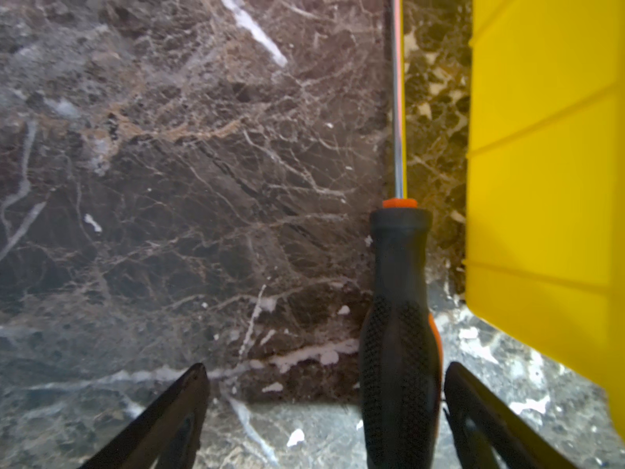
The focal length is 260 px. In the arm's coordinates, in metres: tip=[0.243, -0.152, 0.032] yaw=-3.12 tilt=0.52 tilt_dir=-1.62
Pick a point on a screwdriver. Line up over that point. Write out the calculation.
Screwdriver: at (399, 324)
Spot straight below the gripper: (321, 355)
Error right in the picture ≈ 0.026 m
Error up in the picture ≈ 0.019 m
Picture right, in the arm's axes = (cos(yaw), sin(yaw)) = (cos(-3.12), sin(-3.12)) = (-1.000, -0.022)
Picture up, in the arm's axes = (-sin(yaw), cos(yaw)) = (0.022, -1.000)
Move = error right · picture right + error up · picture up = 0.026 · (-1.000, -0.022) + 0.019 · (0.022, -1.000) = (-0.026, -0.020) m
Goal = tip + move = (0.243, -0.152) + (-0.026, -0.020) = (0.217, -0.172) m
Distance to move = √((-0.026)² + (-0.020)²) = 0.033 m
Already lined up (within 0.02 m)? 0.033 ≥ 0.02, so no
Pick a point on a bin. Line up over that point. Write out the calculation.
Bin: at (565, 204)
Spot straight below the gripper: (321, 355)
Error right in the picture ≈ 0.060 m
Error up in the picture ≈ 0.055 m
Picture right, in the arm's axes = (cos(yaw), sin(yaw)) = (cos(-3.12), sin(-3.12)) = (-1.000, -0.022)
Picture up, in the arm's axes = (-sin(yaw), cos(yaw)) = (0.022, -1.000)
Move = error right · picture right + error up · picture up = 0.060 · (-1.000, -0.022) + 0.055 · (0.022, -1.000) = (-0.059, -0.056) m
Goal = tip + move = (0.243, -0.152) + (-0.059, -0.056) = (0.184, -0.208) m
Distance to move = √((-0.059)² + (-0.056)²) = 0.081 m
Already lined up (within 0.02 m)? 0.081 ≥ 0.02, so no
